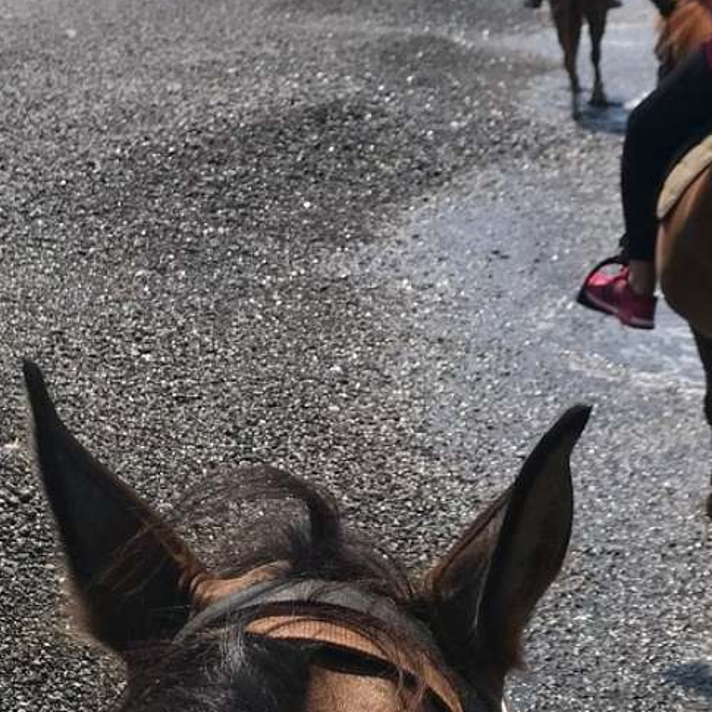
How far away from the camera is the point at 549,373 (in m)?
7.80

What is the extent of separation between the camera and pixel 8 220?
9829mm

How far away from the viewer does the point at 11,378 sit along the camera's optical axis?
730 centimetres

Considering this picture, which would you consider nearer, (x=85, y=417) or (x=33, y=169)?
(x=85, y=417)

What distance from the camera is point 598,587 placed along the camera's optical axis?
5.77m

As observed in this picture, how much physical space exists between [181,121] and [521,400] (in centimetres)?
590

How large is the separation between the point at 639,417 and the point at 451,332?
1.51m

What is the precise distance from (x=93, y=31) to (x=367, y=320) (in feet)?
33.2

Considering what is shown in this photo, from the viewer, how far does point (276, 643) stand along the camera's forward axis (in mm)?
1567

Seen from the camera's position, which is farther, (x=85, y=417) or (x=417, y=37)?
(x=417, y=37)

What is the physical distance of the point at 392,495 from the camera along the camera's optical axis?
6.41m

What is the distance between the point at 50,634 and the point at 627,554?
2.43m

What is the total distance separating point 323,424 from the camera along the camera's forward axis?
705 centimetres

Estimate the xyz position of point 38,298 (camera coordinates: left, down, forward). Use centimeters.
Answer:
(190, -34, 849)

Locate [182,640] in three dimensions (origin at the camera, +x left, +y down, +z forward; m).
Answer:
(0.20, 0.33, 1.65)

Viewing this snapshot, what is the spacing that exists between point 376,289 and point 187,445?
2.67 m

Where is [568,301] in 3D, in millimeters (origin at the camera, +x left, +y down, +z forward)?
(-1320, -339, 8861)

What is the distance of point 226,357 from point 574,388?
1897mm

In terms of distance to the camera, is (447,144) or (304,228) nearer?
(304,228)

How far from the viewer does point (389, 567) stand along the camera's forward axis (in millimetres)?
1852

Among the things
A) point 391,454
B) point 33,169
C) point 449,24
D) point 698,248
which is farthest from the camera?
point 449,24

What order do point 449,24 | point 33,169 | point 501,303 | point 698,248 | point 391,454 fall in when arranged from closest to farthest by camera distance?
point 698,248
point 391,454
point 501,303
point 33,169
point 449,24

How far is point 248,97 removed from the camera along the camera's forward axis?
13.2m
